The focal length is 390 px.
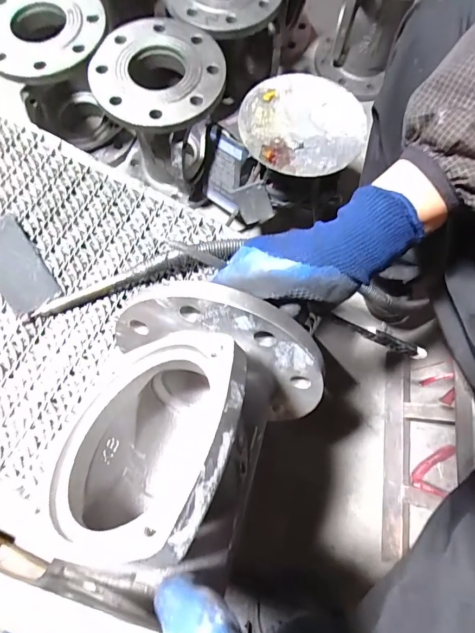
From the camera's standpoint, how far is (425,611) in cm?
28.0

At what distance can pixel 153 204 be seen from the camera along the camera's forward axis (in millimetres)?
518

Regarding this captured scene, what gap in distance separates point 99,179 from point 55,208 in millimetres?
71

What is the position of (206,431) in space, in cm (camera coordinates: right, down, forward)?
(-1.8, 6.7, 22.5)

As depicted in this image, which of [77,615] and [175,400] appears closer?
[77,615]

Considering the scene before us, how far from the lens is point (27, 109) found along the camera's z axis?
1.982 ft

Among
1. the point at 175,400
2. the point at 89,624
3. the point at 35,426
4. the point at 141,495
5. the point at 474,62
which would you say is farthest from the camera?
the point at 35,426

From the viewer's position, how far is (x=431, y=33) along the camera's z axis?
0.305 m

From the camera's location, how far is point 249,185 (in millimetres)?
596

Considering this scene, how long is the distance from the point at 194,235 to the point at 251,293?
0.804ft

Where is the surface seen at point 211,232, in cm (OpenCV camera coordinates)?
(-3.5, -11.1, 50.9)

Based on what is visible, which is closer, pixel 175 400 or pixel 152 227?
pixel 175 400

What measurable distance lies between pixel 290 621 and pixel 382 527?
0.222m

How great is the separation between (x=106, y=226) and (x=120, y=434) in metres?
0.297

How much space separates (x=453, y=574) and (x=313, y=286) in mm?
243

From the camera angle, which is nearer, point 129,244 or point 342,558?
point 129,244

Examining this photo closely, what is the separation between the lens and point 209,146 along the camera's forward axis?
65.1 cm

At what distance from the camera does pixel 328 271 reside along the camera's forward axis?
270 millimetres

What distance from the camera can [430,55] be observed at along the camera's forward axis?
12.25 inches

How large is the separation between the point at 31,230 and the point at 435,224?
0.474 meters

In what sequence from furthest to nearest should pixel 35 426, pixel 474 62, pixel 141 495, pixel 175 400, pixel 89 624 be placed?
pixel 35 426 > pixel 175 400 > pixel 141 495 > pixel 474 62 > pixel 89 624

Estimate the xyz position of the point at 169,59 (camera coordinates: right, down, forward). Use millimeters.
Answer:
(-99, -376, 565)

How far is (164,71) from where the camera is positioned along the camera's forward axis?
587mm
